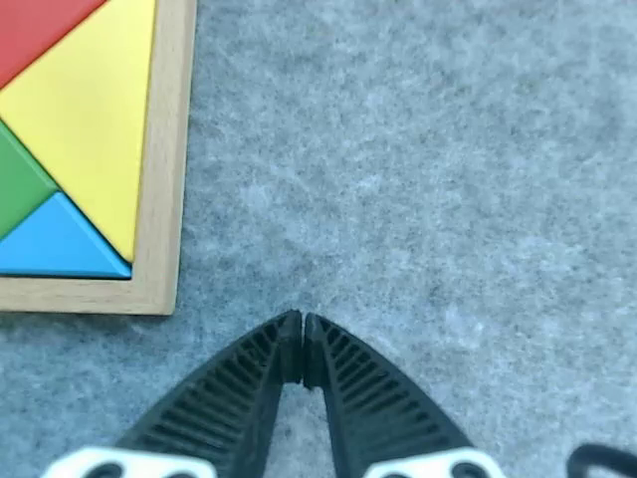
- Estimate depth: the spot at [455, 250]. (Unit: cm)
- Around 14.0 cm.
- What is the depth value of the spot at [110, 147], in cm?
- Around 13.5 cm.
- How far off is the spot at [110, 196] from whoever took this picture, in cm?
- Around 13.3 cm.
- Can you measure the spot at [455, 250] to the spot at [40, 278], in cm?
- Around 12.3 cm.
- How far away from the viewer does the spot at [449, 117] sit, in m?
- Around 0.146 m.
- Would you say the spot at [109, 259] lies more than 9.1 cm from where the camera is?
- Yes.
